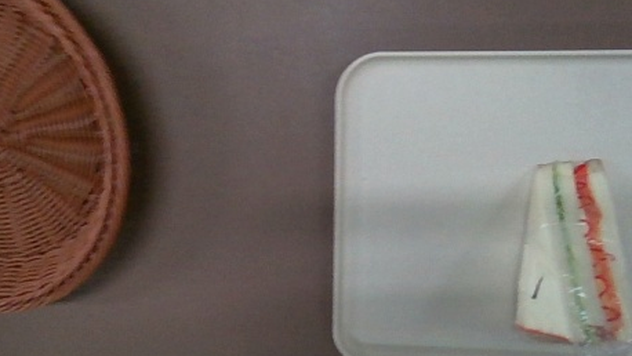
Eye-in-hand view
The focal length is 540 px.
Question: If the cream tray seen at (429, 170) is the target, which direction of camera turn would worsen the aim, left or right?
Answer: left

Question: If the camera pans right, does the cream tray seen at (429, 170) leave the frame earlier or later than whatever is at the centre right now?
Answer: later

